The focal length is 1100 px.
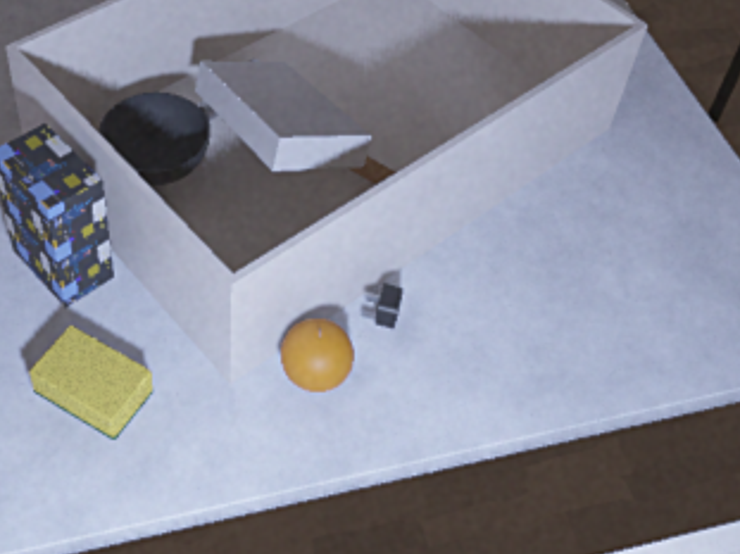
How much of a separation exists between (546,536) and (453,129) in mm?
763

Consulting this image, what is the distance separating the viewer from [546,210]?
1.305m

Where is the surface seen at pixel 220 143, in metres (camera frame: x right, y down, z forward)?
(-0.181, -0.160, 1.313)

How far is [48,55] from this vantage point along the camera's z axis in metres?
1.183

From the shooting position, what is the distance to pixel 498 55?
4.783 feet

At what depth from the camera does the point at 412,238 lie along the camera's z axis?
3.934 feet

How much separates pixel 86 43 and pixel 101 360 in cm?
37.6

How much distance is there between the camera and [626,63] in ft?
4.248

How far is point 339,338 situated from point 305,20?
556 millimetres

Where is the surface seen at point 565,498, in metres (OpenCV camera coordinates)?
(0.314, 0.356, 1.861)

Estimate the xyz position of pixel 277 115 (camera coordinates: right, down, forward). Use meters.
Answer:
(-0.100, -0.174, 1.172)

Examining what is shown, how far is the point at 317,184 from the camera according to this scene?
129.0 centimetres

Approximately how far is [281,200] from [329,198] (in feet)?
0.183

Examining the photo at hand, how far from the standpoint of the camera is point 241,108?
3.890ft

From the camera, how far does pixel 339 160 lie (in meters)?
1.181

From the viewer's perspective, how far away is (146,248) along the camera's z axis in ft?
3.653
